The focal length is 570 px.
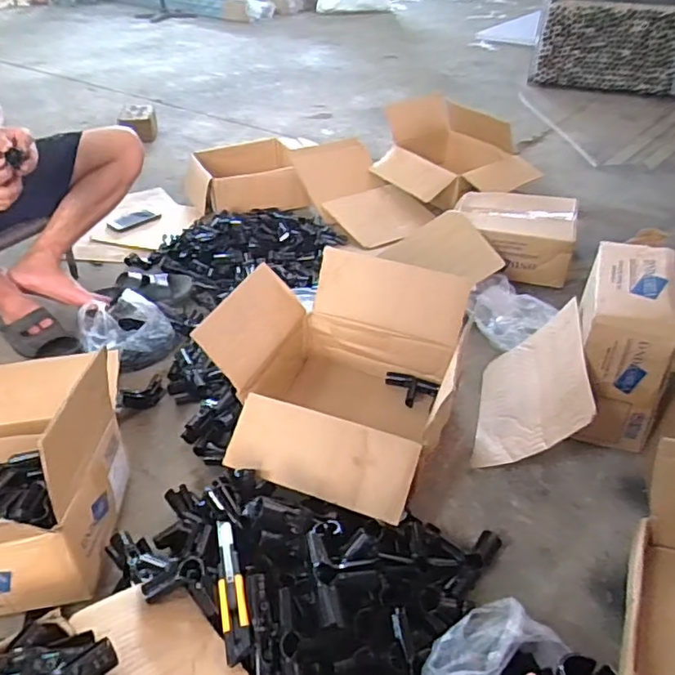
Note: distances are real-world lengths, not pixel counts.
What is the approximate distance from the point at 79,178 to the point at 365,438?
1081mm

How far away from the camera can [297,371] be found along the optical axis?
1.268 metres

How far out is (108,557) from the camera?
0.862 meters

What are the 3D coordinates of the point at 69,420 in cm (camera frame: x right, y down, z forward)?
(-36.7, 11.4, 78.8)

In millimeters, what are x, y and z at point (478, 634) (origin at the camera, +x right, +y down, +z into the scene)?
(174, 368, 711)

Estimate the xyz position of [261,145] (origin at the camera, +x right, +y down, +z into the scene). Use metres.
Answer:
(-0.292, -0.731, 2.192)

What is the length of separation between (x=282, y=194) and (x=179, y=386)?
3.143ft

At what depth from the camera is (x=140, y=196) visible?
2.128 meters

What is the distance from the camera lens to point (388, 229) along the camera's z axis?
1902 millimetres

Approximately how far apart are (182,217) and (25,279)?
683 millimetres

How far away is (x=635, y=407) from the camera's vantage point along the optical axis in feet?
3.478

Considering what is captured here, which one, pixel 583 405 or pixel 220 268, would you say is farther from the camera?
pixel 220 268

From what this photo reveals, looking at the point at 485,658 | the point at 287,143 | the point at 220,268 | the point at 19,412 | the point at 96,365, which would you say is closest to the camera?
the point at 485,658

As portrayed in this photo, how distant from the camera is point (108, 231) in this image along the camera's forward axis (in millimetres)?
1876

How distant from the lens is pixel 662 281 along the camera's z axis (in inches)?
43.16

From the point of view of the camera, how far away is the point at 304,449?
940mm

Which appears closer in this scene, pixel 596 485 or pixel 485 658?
pixel 485 658

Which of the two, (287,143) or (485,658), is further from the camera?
(287,143)

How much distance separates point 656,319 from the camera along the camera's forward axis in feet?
3.292

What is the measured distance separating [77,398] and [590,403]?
0.793m

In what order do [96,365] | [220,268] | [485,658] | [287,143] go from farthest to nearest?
[287,143], [220,268], [96,365], [485,658]

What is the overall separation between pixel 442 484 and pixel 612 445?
1.159 ft

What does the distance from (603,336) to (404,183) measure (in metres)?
1.186
